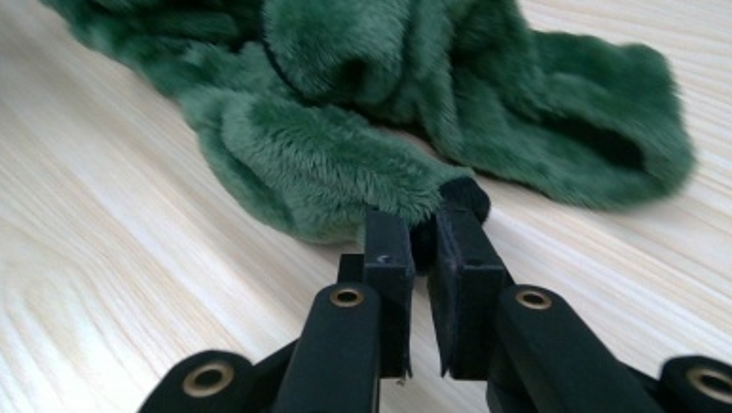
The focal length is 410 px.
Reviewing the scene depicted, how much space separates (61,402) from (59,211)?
0.255 ft

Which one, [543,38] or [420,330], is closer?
[420,330]

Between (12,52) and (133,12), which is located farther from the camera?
(12,52)

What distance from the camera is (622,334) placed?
13.1 centimetres

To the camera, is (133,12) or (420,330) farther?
(133,12)

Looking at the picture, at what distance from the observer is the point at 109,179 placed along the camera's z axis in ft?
0.58

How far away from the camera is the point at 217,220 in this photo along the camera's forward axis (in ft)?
0.54

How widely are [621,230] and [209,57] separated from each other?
0.19m

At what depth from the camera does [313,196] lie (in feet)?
0.40

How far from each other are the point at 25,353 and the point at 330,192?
4.58 inches

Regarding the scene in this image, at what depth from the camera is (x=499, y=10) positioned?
15.7 centimetres

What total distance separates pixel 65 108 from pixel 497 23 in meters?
0.21

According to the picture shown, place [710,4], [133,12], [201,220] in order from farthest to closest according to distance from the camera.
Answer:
[710,4] → [133,12] → [201,220]

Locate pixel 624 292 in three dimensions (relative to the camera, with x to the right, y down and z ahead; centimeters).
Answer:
(8.9, 3.0, 13.9)

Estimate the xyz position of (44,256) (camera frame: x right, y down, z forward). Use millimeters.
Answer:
(-121, 19, 158)

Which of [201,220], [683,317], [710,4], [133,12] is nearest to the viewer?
[683,317]

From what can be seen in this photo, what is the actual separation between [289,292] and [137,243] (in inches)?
2.53

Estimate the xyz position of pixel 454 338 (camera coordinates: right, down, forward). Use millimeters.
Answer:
(16, 24, 76)

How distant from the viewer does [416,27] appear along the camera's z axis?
0.15 meters

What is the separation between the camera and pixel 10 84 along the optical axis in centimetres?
21.8

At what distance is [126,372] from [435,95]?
143 mm

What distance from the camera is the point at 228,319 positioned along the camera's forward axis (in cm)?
14.1

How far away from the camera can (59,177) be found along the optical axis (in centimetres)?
18.0
